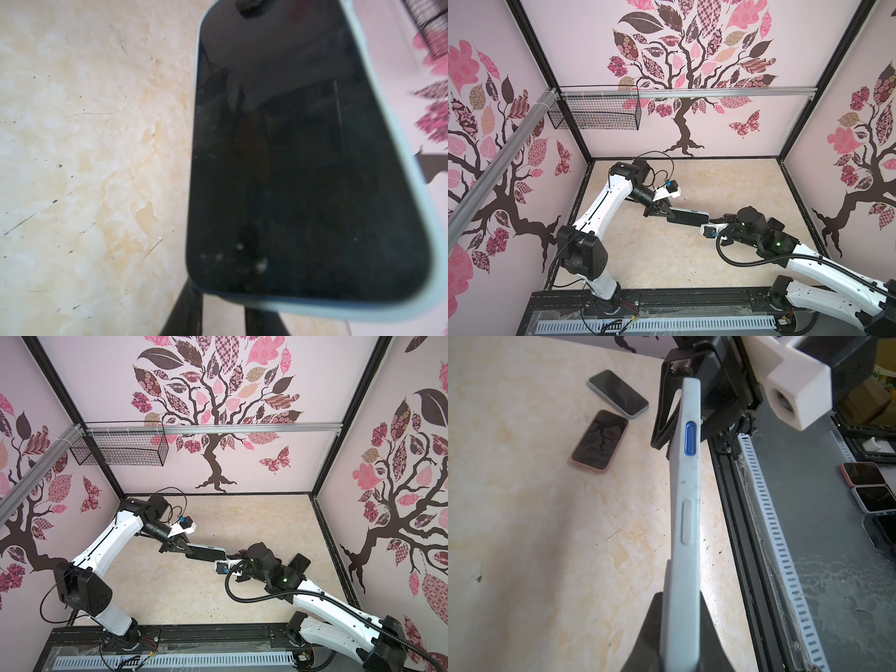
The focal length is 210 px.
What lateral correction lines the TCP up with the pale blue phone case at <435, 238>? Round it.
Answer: 4 centimeters to the right
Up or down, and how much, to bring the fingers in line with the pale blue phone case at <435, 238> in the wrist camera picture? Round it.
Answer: 5 centimeters up
